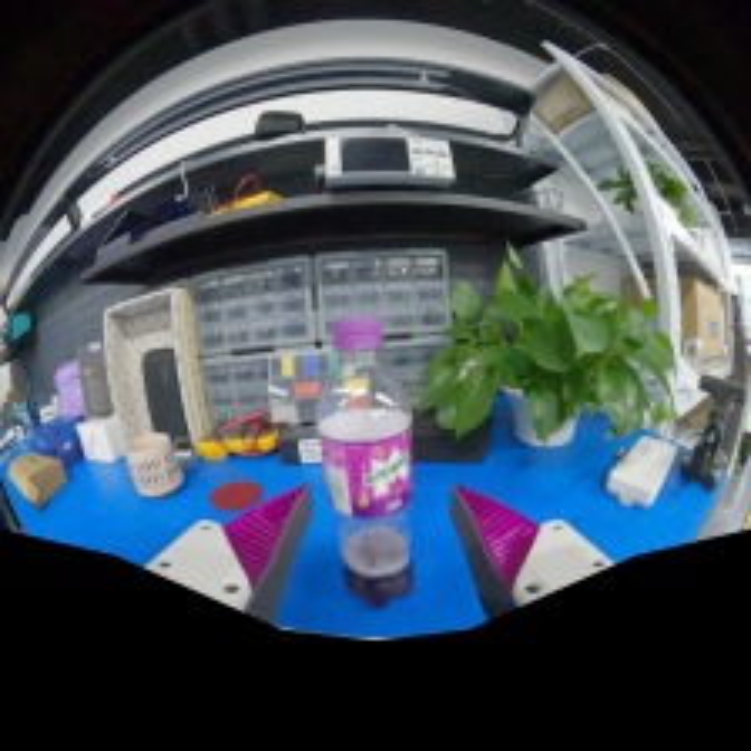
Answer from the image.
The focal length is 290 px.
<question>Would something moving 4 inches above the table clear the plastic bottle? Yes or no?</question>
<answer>no</answer>
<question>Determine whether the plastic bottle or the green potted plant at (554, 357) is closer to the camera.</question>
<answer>the plastic bottle</answer>
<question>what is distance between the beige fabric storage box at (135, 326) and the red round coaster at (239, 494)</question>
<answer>19.5 inches</answer>
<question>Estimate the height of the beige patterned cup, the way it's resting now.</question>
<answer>3.5 inches</answer>
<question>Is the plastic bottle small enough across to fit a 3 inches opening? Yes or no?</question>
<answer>yes</answer>
